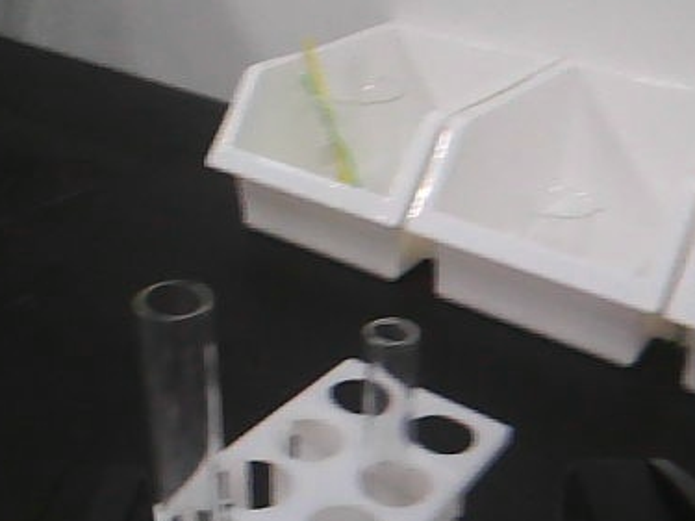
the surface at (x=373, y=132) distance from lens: 653 millimeters
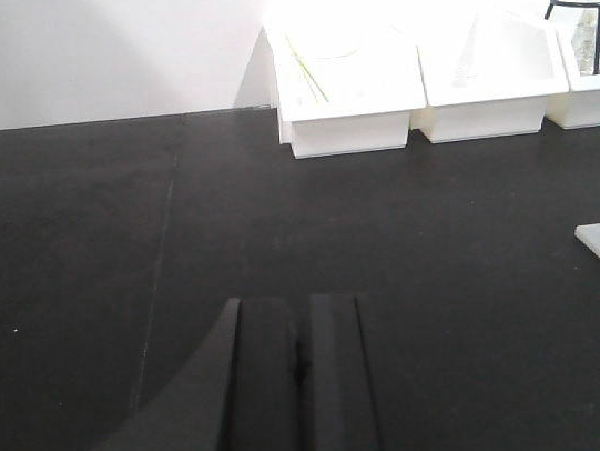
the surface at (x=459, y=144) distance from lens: 617 millimeters
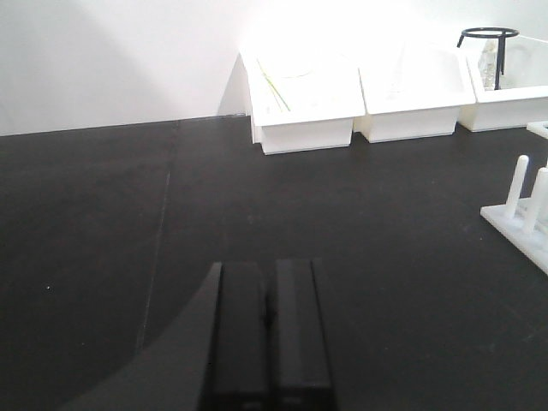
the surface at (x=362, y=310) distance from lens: 336 millimeters
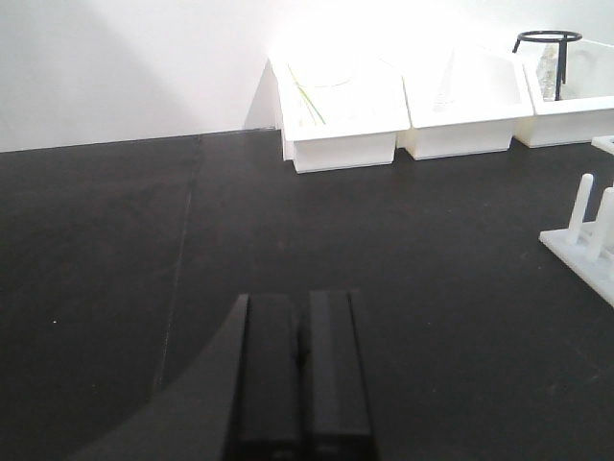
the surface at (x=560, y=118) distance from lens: 615 millimeters
